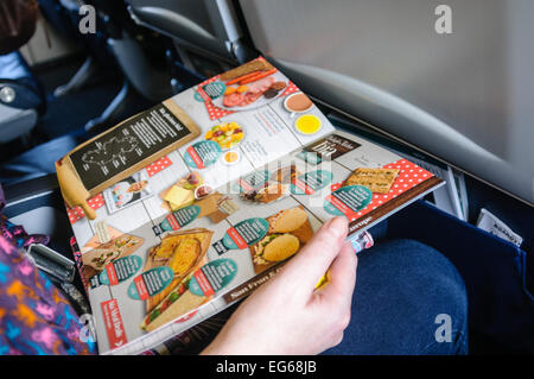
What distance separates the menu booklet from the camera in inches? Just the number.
19.7
